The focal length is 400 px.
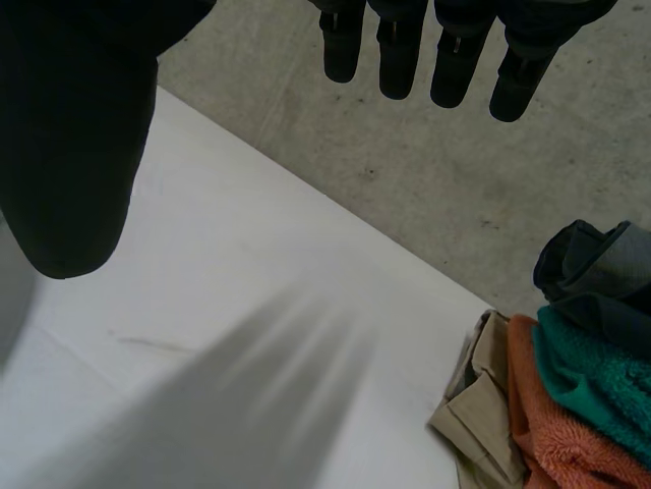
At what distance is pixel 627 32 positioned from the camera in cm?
53.0

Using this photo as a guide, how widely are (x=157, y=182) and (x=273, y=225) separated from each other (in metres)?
0.131

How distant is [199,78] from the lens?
738 mm

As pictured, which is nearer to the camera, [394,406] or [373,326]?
[394,406]

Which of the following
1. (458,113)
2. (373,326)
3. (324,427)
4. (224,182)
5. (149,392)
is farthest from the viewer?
(458,113)

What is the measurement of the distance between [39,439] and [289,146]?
2.000ft

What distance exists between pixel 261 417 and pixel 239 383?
2.4 cm

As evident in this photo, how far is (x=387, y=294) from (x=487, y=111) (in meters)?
0.343

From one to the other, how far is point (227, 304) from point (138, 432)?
0.391ft

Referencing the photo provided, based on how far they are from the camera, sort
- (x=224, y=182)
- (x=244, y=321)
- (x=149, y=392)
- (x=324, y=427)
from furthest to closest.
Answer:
(x=224, y=182) > (x=244, y=321) > (x=324, y=427) > (x=149, y=392)

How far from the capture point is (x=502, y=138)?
1.979 ft

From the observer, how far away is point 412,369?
1.128 ft

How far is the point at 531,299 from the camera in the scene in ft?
2.098

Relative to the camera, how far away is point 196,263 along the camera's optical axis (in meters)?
0.314

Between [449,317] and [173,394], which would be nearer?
[173,394]

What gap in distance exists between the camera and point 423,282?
0.574 meters

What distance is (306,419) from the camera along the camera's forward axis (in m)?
0.236

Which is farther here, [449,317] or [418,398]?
[449,317]

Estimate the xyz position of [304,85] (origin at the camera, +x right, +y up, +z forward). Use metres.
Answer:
(-0.029, 0.265, 0.680)

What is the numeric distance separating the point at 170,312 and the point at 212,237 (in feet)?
0.384

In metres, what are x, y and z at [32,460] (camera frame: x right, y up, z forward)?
(-0.110, -0.083, 0.151)

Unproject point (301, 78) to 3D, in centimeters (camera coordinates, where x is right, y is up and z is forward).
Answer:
(-3.5, 27.5, 68.0)

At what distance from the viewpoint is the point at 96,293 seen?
23.5cm
